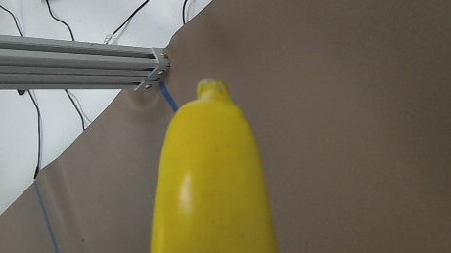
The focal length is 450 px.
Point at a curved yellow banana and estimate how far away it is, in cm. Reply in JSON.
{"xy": [213, 242], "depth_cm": 12.1}
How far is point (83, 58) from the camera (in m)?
0.528
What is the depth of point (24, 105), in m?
1.120
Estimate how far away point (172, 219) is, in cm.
12.9
